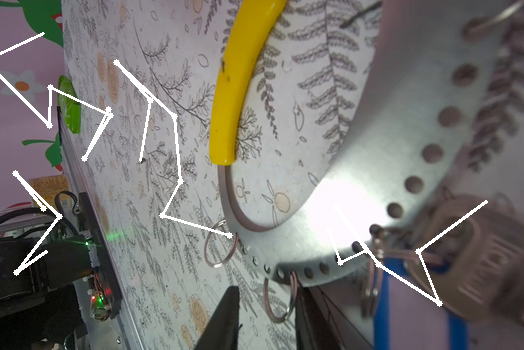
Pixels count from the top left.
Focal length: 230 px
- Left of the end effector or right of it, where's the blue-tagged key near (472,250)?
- right
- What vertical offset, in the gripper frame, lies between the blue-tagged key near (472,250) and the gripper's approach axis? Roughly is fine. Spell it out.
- up: four centimetres
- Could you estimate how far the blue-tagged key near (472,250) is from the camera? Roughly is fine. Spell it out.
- six centimetres
